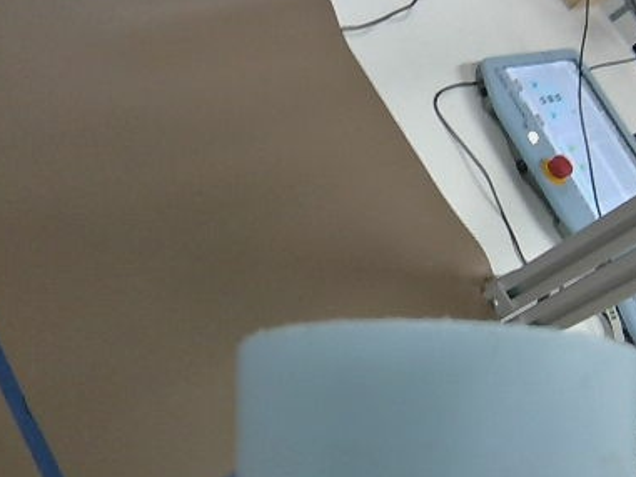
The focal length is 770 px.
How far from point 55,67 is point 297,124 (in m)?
0.194

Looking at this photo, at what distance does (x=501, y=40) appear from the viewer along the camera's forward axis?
1.062 meters

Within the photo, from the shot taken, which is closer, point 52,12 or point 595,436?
point 595,436

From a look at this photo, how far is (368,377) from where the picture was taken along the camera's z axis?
0.102 m

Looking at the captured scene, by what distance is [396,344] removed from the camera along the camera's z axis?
0.334 ft

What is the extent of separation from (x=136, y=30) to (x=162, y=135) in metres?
0.098

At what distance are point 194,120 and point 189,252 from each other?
0.378ft

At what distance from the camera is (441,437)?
0.324 ft

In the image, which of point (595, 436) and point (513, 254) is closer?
point (595, 436)

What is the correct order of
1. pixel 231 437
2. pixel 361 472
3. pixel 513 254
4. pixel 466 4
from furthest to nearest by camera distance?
pixel 466 4 → pixel 513 254 → pixel 231 437 → pixel 361 472

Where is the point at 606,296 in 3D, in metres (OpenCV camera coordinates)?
(0.216, 0.043, 0.567)

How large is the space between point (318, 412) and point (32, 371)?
39.2 cm

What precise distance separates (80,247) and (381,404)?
43.7 cm

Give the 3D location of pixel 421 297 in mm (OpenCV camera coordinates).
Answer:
(84, 48, 625)

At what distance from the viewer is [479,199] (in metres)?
0.883

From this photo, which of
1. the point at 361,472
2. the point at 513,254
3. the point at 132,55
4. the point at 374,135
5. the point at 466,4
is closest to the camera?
the point at 361,472

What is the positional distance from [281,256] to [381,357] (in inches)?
18.81

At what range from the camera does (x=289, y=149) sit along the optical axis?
0.634 m

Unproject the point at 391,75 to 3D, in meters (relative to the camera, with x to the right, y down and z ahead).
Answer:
(0.087, -0.193, 0.913)

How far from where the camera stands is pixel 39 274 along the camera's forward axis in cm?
48.6

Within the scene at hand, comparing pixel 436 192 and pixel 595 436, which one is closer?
pixel 595 436

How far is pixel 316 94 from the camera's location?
0.679 meters

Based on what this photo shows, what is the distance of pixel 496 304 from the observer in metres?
0.643
